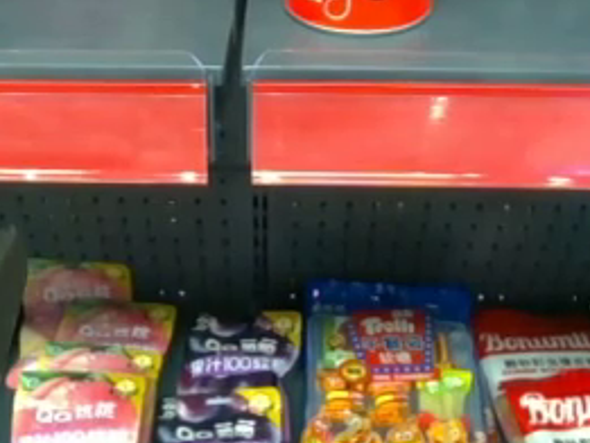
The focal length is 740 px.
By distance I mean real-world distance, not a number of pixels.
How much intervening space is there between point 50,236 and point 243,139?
46.5cm

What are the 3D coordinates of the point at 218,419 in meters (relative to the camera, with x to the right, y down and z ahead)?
(-0.066, 0.173, 0.628)

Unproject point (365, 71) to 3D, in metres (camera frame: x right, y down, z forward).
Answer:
(0.027, -0.057, 0.289)

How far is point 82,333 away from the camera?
0.693 meters

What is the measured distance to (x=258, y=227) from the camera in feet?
2.309

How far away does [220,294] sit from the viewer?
0.752 m

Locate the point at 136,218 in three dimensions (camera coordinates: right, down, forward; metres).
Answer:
(-0.149, -0.002, 0.695)

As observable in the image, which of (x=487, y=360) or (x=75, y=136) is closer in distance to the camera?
(x=75, y=136)

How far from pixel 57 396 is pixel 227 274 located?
0.209 metres

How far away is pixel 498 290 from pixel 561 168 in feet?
1.593

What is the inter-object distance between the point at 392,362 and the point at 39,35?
1.456ft

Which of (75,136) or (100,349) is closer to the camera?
(75,136)

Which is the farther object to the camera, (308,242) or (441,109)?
(308,242)

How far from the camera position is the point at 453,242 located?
0.720 meters

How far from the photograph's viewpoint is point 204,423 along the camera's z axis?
624 mm

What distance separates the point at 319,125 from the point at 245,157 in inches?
1.34

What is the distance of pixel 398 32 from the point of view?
0.320 m

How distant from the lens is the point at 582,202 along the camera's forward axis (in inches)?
27.44

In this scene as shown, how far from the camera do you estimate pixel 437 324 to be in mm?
691

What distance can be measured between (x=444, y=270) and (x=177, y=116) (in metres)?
0.499

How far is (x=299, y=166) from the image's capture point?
29.1cm
